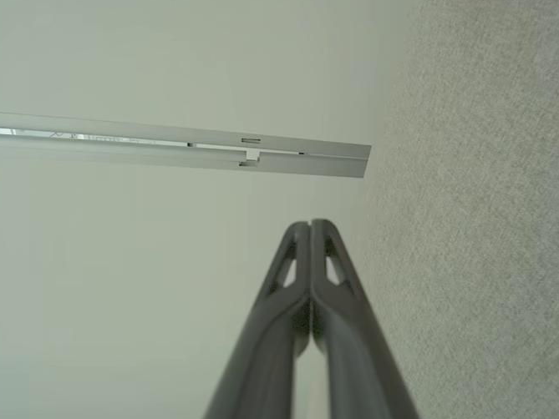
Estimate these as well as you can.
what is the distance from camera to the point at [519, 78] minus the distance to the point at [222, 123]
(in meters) -0.568
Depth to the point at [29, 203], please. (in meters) 0.804
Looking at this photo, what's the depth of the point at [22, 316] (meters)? 0.954
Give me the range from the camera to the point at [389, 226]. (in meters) 0.340
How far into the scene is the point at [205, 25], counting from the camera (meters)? 0.667
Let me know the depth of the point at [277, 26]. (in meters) 0.671
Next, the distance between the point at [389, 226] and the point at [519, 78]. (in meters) 0.169
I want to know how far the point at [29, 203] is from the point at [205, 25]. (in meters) 0.478
